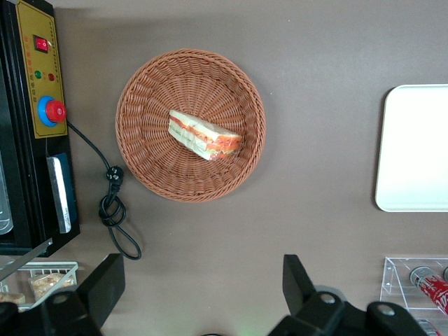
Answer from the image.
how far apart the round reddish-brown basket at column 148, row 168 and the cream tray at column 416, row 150 about 22.1 in
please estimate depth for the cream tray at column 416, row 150 about 22.2 in
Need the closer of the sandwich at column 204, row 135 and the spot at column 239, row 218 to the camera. the sandwich at column 204, row 135
